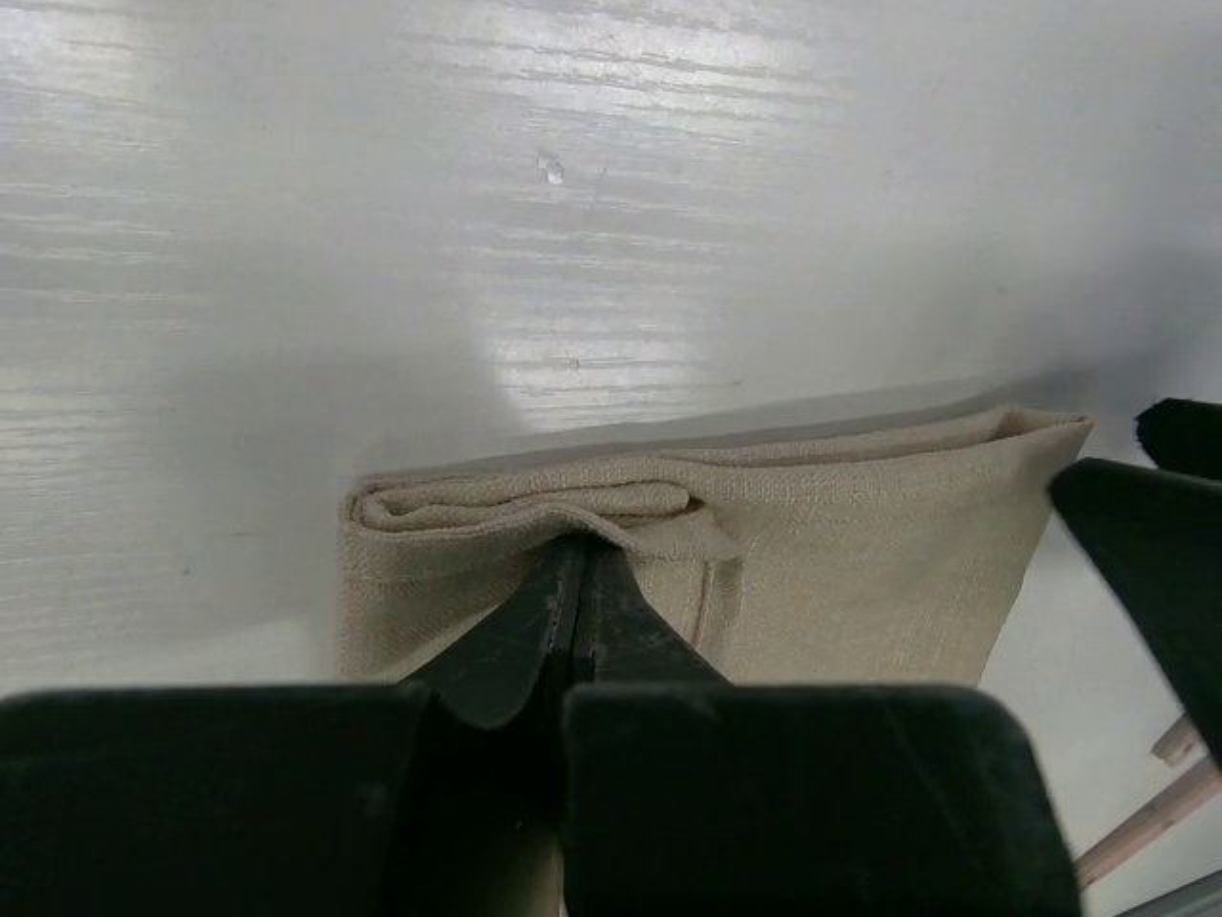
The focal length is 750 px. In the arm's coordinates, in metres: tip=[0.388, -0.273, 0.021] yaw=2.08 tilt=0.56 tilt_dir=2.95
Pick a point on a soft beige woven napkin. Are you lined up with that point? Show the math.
Soft beige woven napkin: pixel (846, 558)
Spot straight below the gripper: (576, 535)
Gap right in the image: about 0.068 m
Gap up in the image: about -0.020 m
Image right, in the arm's axes = (cos(yaw), sin(yaw)) = (cos(2.08), sin(2.08)) = (-0.487, 0.873)
Image up, in the arm's axes = (-sin(yaw), cos(yaw)) = (-0.873, -0.487)
Move = gap right * image right + gap up * image up = 0.068 * (-0.487, 0.873) + (-0.020) * (-0.873, -0.487) = (-0.016, 0.069) m
Target = tip + move = (0.388, -0.273) + (-0.016, 0.069) = (0.372, -0.204) m
Length of the move = sqrt((-0.016)^2 + 0.069^2) = 0.071 m
Lined up (within 0.02 m)? 0.071 >= 0.02, so no
